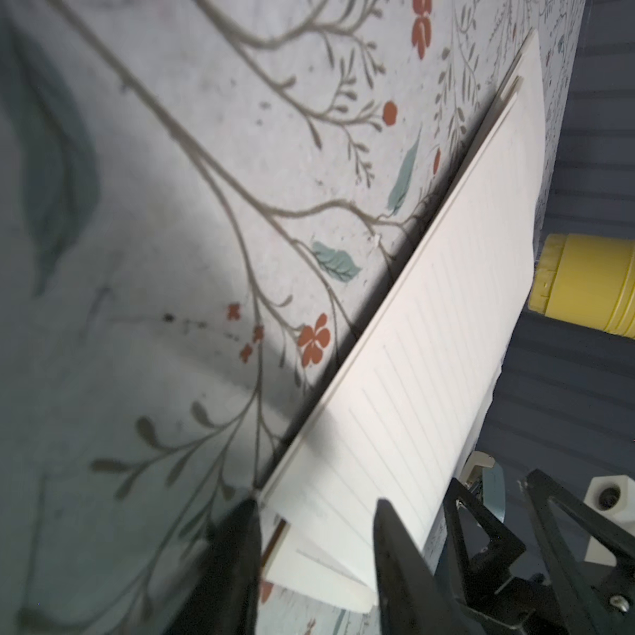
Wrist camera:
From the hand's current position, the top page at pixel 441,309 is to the right.
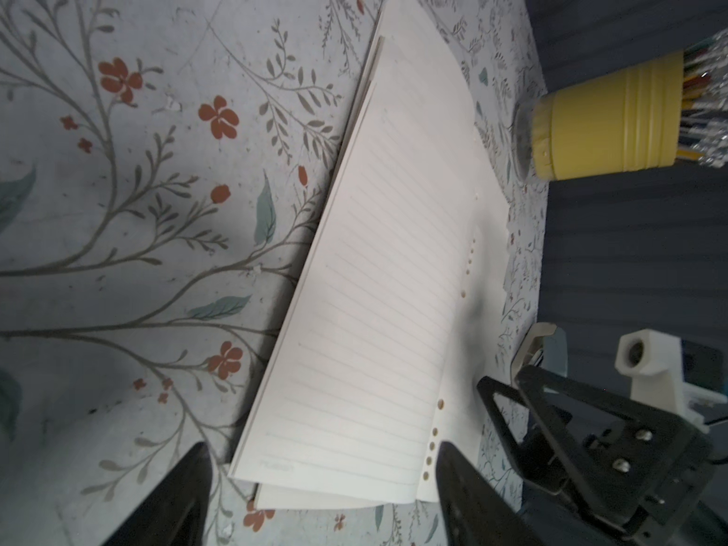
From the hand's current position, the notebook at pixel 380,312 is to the right.
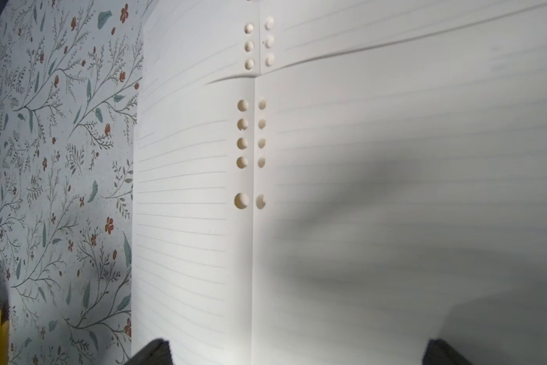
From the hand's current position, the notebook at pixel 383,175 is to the right.
